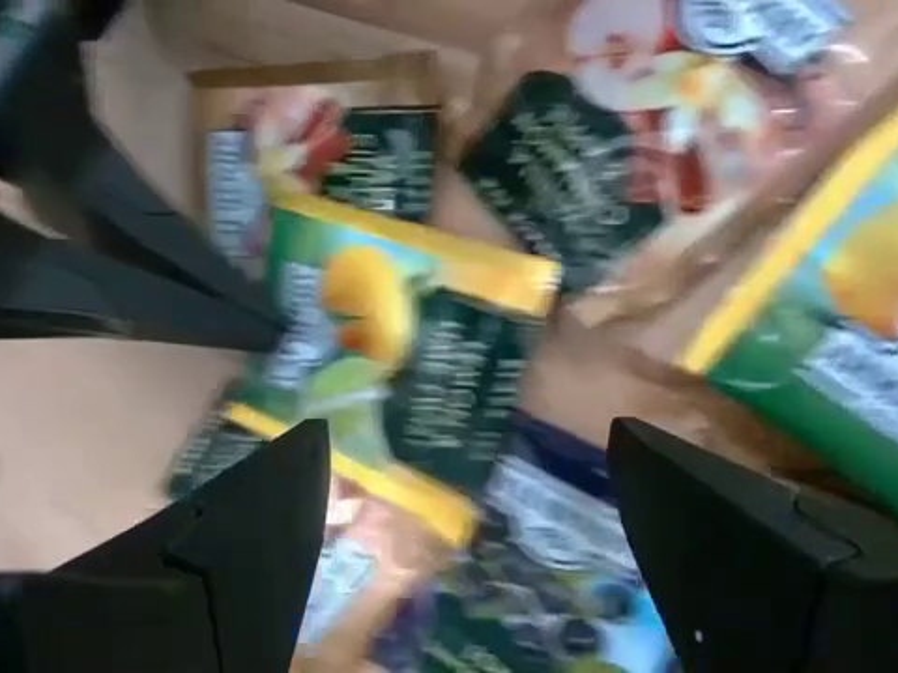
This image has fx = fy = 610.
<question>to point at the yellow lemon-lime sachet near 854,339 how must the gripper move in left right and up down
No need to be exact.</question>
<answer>6 cm right, 2 cm up</answer>
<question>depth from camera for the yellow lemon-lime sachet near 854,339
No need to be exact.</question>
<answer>10 cm</answer>
